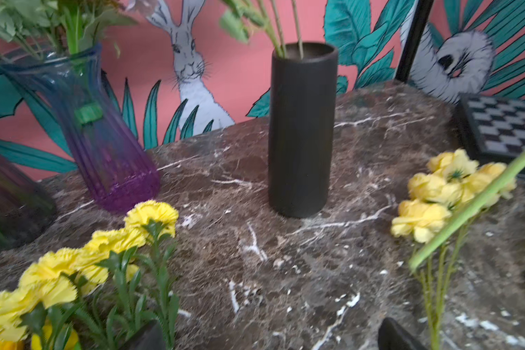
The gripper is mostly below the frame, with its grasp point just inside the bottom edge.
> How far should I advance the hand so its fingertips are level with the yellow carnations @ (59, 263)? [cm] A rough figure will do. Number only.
15
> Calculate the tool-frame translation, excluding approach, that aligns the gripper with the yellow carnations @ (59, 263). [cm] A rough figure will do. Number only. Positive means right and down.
(-24, 10)
